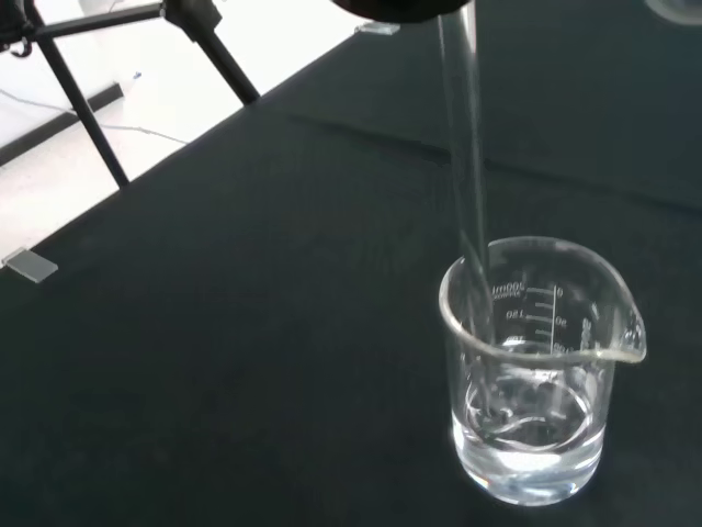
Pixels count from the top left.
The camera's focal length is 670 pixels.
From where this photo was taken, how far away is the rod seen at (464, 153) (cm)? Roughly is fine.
50 cm or so.
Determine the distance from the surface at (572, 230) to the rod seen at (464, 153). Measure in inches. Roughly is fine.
~4 in
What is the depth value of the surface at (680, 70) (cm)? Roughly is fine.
Somewhere near 56 cm.
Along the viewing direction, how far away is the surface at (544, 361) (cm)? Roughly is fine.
23 cm, roughly.
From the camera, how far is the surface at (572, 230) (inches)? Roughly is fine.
I'd estimate 17 in.
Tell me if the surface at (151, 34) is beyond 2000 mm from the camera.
yes
